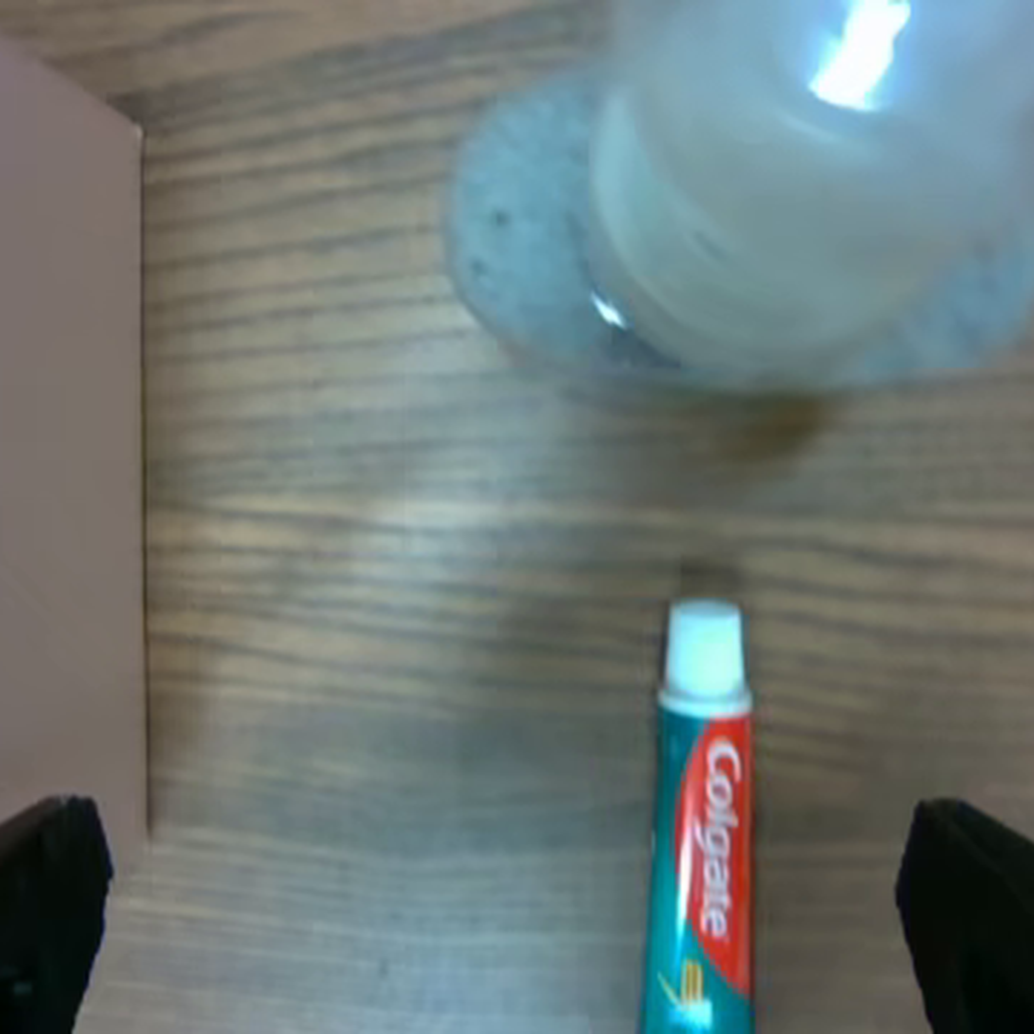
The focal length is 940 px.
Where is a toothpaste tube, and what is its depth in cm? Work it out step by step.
Pixel: (708, 834)
Opposite edges: (653, 815), (753, 815)
Apparent size = 753 - 653 = 100 px
Actual size ≈ 2.3 cm
Distance from the camera = focal length * actual size / apparent size = 940 * 2.3 / 100 = 21.6 cm
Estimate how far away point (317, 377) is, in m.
0.232
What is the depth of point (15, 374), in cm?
18.0
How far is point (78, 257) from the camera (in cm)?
20.3
